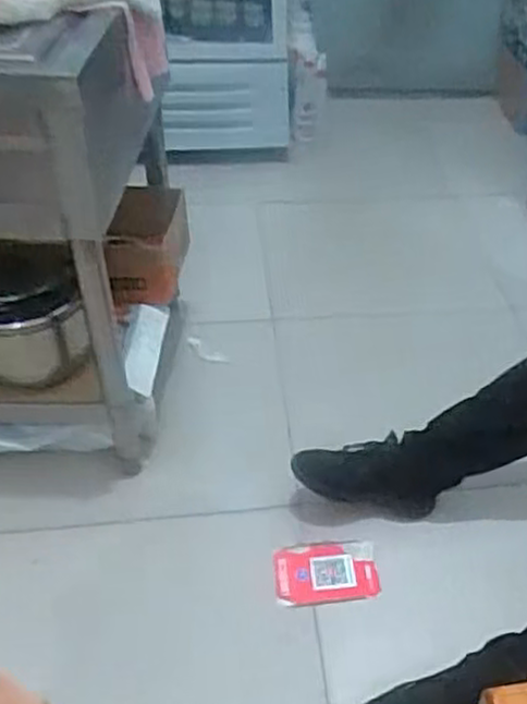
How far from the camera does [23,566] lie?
4.781 ft

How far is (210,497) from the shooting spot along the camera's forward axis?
1588mm

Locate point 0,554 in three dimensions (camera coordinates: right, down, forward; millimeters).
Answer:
(-459, 363, 1477)

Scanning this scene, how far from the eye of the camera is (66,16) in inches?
50.54

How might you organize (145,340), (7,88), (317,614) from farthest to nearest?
1. (145,340)
2. (317,614)
3. (7,88)

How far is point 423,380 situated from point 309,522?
635 mm

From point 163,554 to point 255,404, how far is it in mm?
484

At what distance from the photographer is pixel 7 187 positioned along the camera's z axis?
1.176 meters

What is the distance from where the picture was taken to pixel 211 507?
1556 mm

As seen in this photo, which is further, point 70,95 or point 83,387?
point 83,387

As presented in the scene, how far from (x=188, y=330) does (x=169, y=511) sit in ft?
2.054

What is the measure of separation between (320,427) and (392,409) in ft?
0.619

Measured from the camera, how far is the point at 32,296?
4.555ft

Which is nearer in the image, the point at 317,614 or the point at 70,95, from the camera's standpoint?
the point at 70,95

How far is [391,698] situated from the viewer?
1.153 metres

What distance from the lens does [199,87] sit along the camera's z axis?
2.625 metres

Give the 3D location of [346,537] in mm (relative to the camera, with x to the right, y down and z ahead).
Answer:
(160, 353, 1488)

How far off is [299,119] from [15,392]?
1.730m

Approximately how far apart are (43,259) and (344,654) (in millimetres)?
803

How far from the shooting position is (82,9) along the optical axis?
1.286 metres

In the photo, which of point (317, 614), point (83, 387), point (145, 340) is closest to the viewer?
point (317, 614)

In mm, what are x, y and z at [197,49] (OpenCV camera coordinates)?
(-187, -919, 2590)
